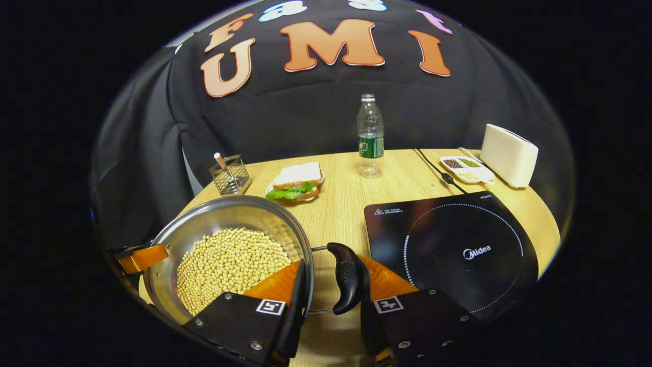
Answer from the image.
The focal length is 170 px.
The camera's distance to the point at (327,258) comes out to 8.4in.
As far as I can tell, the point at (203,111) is 17.2in from the camera.
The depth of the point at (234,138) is 21.1in.
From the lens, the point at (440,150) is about 18.8in away.
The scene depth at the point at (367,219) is 8.6in.
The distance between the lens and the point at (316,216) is 11.9in.
